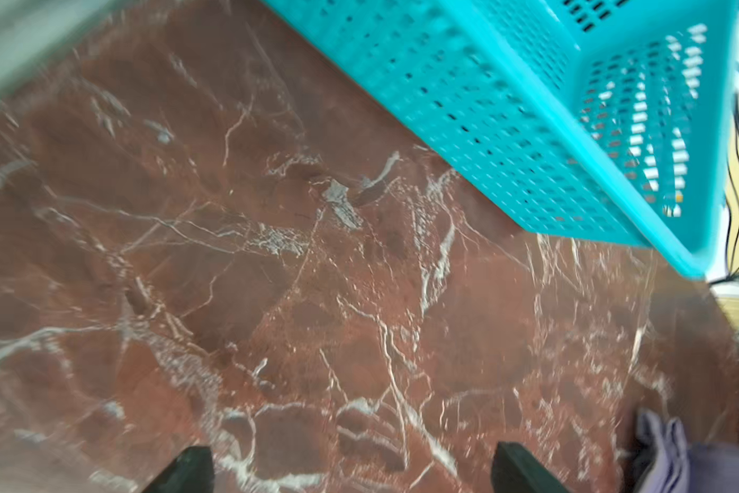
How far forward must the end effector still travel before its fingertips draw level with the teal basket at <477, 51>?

4 in.

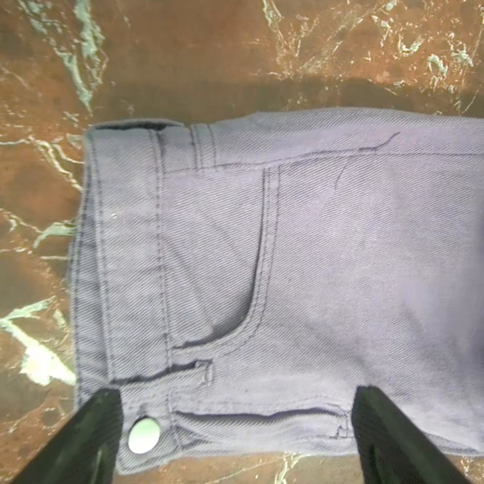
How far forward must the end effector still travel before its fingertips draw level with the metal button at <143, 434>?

2 in.

